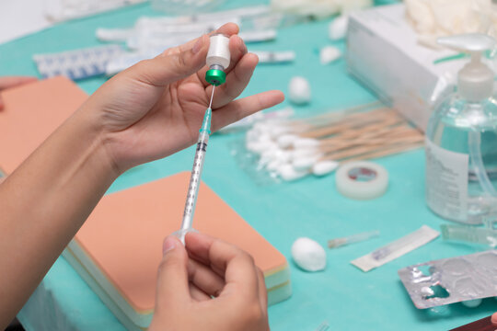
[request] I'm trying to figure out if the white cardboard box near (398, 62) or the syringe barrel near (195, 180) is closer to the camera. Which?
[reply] Going with the syringe barrel.
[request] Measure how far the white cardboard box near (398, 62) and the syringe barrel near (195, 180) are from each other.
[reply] About 328 mm apart.
